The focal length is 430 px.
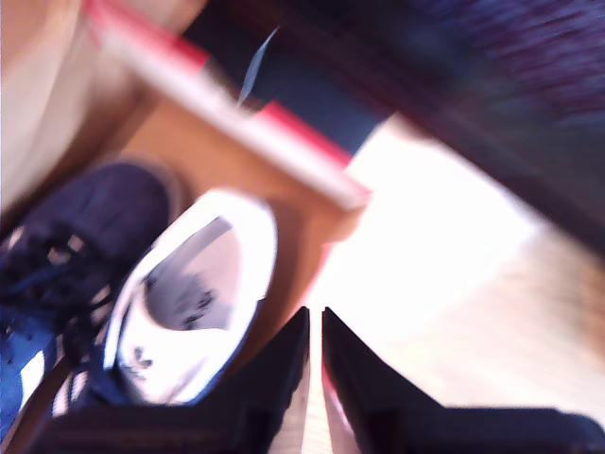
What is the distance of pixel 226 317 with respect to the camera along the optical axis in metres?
0.25

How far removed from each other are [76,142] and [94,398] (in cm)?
19.5

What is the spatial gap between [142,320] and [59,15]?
0.19 m

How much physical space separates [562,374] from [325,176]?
0.27 metres

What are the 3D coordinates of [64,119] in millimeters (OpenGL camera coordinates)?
(-175, 77, -310)

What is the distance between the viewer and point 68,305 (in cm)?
26.3

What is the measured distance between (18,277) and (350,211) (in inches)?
8.14

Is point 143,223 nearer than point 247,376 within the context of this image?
No

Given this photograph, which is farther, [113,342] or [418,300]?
[418,300]

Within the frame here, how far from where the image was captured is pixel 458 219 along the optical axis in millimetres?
375

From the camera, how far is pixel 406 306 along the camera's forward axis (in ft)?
1.17

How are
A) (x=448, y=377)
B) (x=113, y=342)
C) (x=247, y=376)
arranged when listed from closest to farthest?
1. (x=247, y=376)
2. (x=113, y=342)
3. (x=448, y=377)

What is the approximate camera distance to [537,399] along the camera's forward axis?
348 mm

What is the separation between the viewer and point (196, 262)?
0.908ft

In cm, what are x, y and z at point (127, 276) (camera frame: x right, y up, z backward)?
(-11.4, -3.1, -27.3)

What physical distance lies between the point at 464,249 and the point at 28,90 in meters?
0.34

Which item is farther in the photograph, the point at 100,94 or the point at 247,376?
the point at 100,94

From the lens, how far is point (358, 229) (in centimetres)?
36.6

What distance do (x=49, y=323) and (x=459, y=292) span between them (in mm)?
300

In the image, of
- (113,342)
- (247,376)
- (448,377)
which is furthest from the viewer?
(448,377)

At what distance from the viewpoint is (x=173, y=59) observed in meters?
0.26

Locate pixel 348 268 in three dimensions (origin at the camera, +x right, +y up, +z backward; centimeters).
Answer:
(3.4, -3.4, -35.9)

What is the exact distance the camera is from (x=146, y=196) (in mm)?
311
